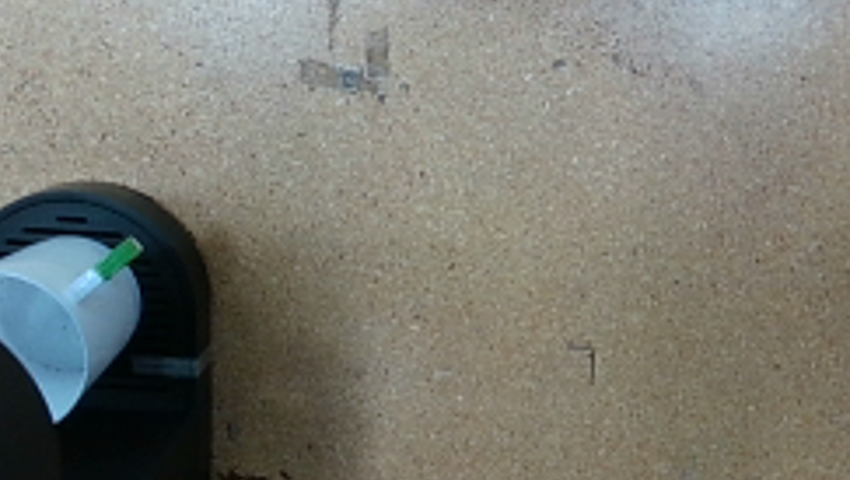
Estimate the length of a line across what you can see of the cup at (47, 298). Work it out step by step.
True size ≈ 6.4 cm
Endpoints: (7, 256), (108, 363)
Size in pixels = √((108 − 7)² + (363 − 256)²) = 147 px
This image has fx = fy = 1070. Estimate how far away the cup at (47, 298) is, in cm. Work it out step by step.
Distance = focal length × true size ÷ size in pixels = 1070 × 6.4 ÷ 147 = 46.6 cm
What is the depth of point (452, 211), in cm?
54.3
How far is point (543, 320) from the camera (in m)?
0.555
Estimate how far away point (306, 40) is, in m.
0.525
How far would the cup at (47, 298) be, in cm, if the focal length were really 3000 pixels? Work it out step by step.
Distance = focal length × true size ÷ size in pixels = 3000 × 6.4 ÷ 147 = 130.6 cm
